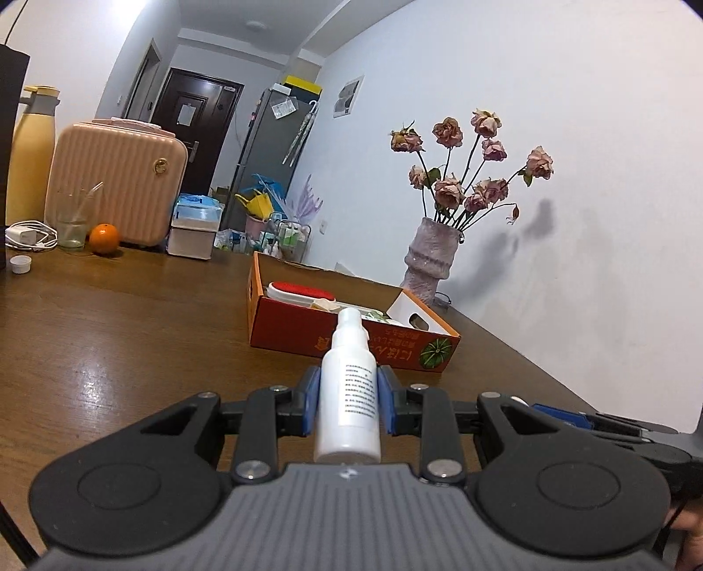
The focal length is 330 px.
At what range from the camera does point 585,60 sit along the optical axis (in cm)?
63.3

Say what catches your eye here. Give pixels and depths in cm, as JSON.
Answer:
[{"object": "spray bottle", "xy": [349, 386], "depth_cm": 12.5}]

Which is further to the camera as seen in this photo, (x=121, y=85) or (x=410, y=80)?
(x=121, y=85)

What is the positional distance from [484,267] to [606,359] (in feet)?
1.63

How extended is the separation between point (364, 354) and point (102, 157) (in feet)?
2.15

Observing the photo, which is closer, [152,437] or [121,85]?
[152,437]

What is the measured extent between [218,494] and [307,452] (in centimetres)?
25.0

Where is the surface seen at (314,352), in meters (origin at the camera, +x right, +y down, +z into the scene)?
(-0.049, 0.081, 0.442)

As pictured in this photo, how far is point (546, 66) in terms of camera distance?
777 millimetres

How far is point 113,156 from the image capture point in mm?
475

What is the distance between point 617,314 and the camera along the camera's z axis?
580mm

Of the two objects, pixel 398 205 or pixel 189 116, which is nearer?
pixel 398 205

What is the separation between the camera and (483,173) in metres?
1.03

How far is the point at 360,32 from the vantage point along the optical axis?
94.48 inches

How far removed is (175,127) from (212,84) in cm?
81.3

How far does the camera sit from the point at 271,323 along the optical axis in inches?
16.05

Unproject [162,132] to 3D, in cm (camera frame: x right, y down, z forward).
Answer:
(-40.3, -34.4, 55.7)

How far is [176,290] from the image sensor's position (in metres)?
0.48
